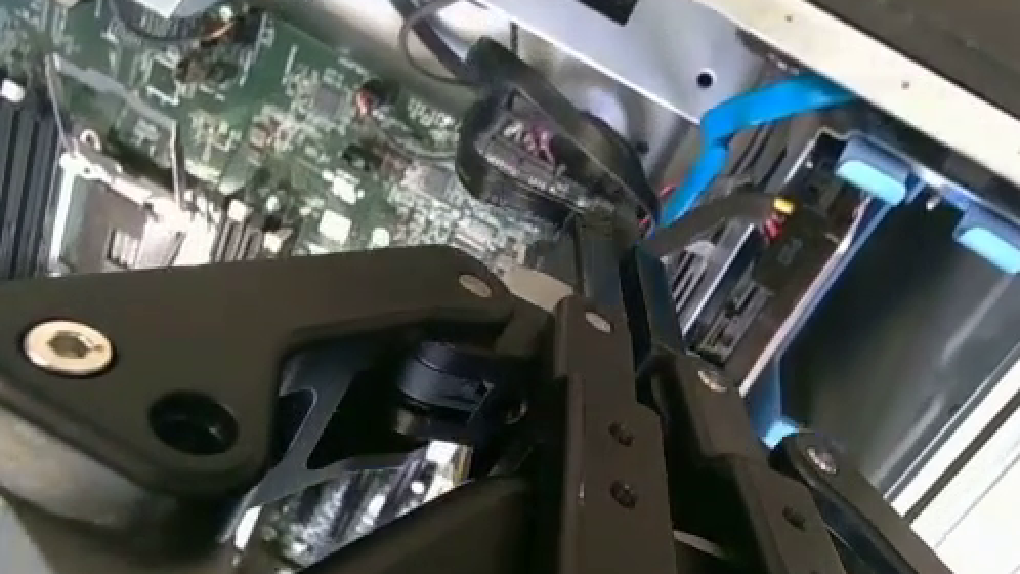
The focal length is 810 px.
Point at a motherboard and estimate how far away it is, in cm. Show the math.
Position in the image: (242, 140)
Edge pixels: (5, 97), (525, 248)
Size in pixels = √((525 - 5)² + (248 - 97)²) = 541 px
True size ≈ 24.8 cm
Distance from the camera = focal length × true size / size in pixels = 810 × 24.8 / 541 = 37.1 cm
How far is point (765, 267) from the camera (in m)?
0.202
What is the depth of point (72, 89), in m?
0.376
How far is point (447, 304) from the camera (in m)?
0.107
